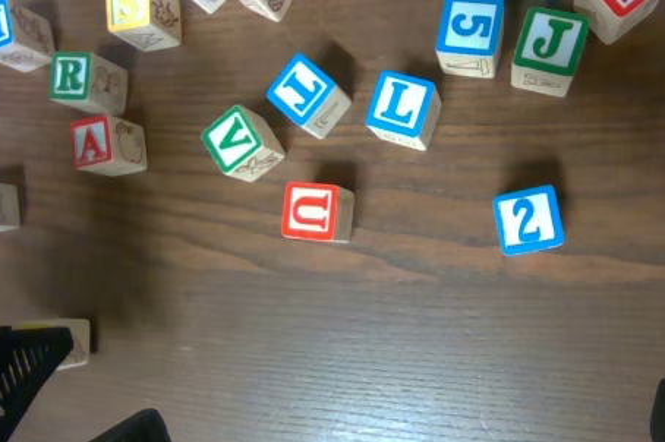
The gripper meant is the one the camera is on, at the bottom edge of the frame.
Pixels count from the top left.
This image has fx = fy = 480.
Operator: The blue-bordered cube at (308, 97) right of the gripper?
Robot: No.
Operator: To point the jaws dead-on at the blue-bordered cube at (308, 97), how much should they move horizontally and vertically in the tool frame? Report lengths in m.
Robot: Left by 0.047 meters, up by 0.046 meters.
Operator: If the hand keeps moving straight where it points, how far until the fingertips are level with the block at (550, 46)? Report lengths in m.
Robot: Around 0.178 meters.
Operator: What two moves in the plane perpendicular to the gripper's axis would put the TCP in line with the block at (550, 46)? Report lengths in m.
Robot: Right by 0.074 meters, up by 0.071 meters.
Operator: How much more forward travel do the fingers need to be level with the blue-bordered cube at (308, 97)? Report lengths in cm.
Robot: Around 19.6 centimeters.
